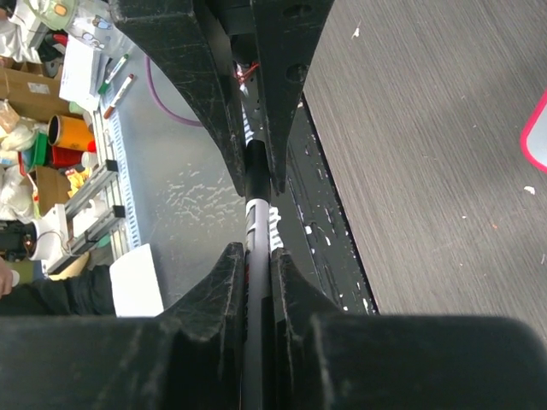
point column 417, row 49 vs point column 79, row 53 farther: point column 79, row 53
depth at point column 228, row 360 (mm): 77
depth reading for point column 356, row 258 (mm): 467
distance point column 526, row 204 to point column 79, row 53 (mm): 973
